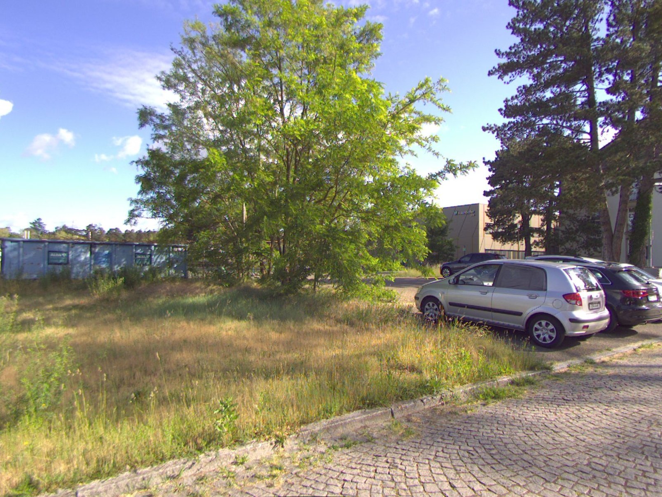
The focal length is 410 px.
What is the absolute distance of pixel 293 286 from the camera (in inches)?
416

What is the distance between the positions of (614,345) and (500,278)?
2.35 meters

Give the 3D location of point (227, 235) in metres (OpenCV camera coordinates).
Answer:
(-3.83, -0.48, 14.89)

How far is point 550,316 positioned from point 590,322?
27.5 inches

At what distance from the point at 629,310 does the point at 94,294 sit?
42.7 ft

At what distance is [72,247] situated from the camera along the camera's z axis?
1501cm

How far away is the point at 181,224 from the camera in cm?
1370

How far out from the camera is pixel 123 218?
1276 centimetres

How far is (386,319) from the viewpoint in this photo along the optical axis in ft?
27.8

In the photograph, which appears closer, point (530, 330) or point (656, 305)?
point (530, 330)

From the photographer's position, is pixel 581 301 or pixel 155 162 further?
pixel 155 162

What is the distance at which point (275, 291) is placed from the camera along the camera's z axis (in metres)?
10.6

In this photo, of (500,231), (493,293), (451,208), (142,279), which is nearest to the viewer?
(493,293)

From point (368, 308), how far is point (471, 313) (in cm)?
215

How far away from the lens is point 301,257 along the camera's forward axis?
11.3 metres

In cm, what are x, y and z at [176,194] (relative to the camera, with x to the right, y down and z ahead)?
(-421, -141, 1089)

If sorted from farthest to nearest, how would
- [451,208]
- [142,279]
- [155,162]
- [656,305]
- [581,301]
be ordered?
[451,208]
[142,279]
[155,162]
[656,305]
[581,301]

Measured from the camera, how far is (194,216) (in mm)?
16576

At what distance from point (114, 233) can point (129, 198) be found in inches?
60.2

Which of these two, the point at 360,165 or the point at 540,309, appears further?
the point at 360,165

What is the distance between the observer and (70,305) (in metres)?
9.79

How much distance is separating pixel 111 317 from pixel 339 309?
502 centimetres

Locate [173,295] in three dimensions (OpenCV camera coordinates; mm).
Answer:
(-4330, 1228, 10969)
